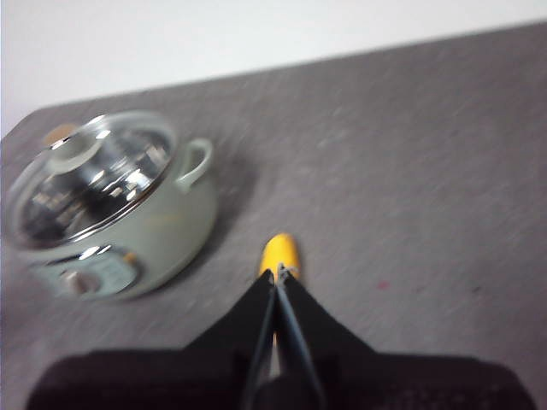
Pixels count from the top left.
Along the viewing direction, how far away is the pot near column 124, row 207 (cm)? Roughly 40 cm.
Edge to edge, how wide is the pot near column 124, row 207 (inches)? Roughly 9 in.
